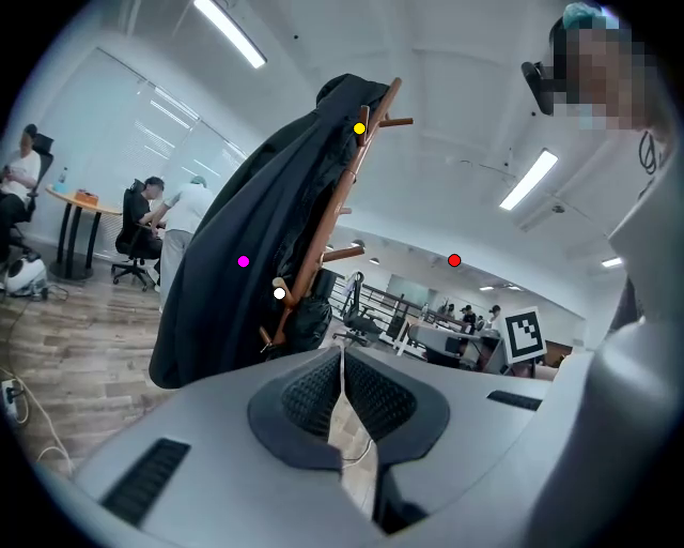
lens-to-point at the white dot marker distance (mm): 249
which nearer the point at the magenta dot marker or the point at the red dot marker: point at the magenta dot marker
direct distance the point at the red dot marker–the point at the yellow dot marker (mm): 3627
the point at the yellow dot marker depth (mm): 290
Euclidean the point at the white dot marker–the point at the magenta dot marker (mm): 87
